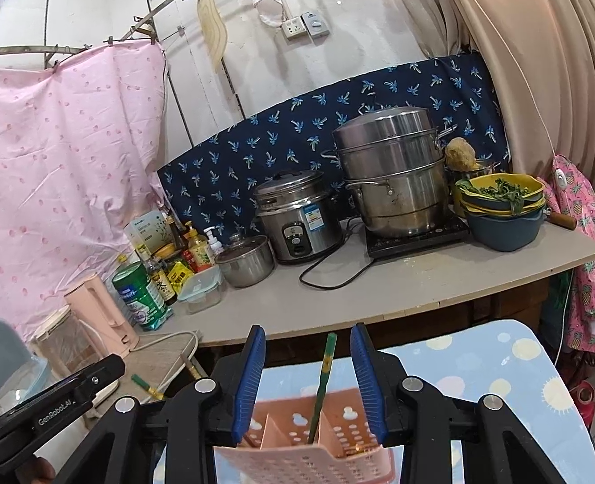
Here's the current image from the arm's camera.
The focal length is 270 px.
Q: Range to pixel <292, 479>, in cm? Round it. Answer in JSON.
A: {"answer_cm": 22}
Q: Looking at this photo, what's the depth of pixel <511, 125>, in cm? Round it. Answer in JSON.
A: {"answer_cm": 66}
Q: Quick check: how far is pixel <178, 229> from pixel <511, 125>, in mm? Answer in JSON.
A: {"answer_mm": 1325}
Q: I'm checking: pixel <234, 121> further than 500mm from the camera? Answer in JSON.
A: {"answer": true}
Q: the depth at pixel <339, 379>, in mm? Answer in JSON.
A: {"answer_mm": 434}
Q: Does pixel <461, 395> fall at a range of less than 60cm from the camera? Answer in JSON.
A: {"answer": true}
